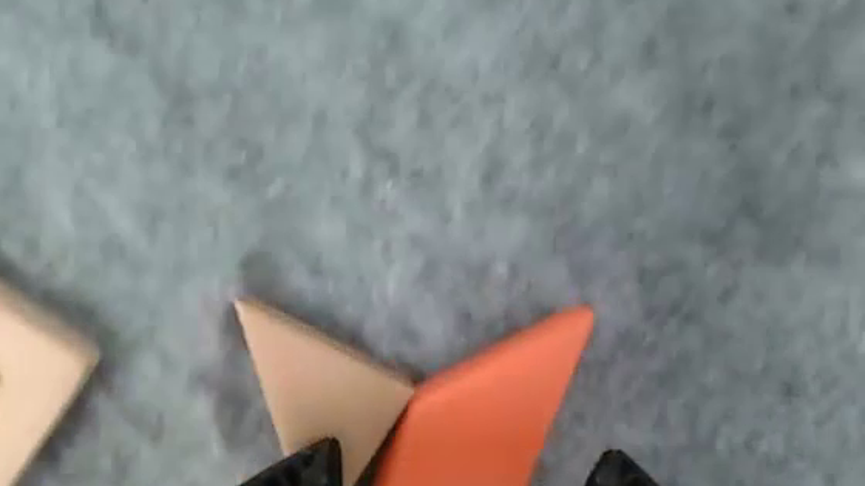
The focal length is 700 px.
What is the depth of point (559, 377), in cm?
12.1
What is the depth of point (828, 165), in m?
0.129
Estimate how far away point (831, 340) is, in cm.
13.7
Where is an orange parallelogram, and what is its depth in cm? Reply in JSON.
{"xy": [456, 466], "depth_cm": 12.2}
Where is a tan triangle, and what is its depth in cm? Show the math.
Location: (309, 381)
Edges: (273, 426), (331, 338)
Size in pixels = √((331 - 273)² + (426 - 338)²) = 105 px
True size ≈ 1.8 cm
Depth = focal length × true size / size in pixels = 700 × 1.8 / 105 = 12.0 cm
